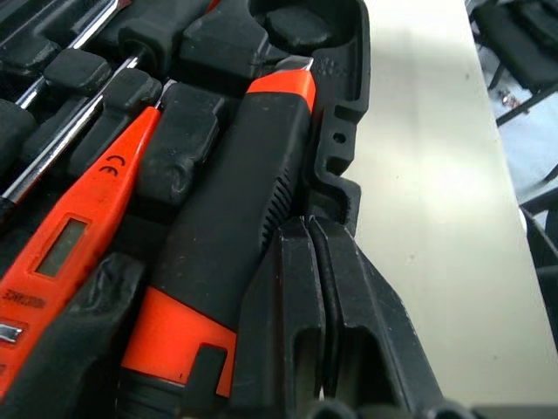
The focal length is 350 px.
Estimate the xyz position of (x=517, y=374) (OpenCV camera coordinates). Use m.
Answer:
(0.080, 0.055, 0.114)

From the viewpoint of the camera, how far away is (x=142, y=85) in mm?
123

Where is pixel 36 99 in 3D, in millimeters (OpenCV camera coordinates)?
(-83, -39, 118)

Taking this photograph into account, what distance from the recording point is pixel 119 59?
139 mm

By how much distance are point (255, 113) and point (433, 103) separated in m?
0.12

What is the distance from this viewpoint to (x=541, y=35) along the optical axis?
3.192 ft

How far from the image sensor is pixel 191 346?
0.07 m

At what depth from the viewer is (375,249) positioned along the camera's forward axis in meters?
0.13

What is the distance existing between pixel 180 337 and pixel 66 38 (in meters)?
0.13

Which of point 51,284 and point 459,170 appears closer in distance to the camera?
point 51,284

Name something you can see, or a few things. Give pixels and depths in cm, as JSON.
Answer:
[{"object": "black-and-orange utility knife", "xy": [236, 227], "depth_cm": 9.4}]

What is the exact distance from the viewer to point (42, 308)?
0.08 m

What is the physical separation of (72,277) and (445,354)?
11.4cm

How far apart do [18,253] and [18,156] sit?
32mm

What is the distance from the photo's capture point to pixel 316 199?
4.38 inches

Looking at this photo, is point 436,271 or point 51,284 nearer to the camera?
point 51,284

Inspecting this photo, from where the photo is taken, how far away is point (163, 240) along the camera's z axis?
0.345 ft
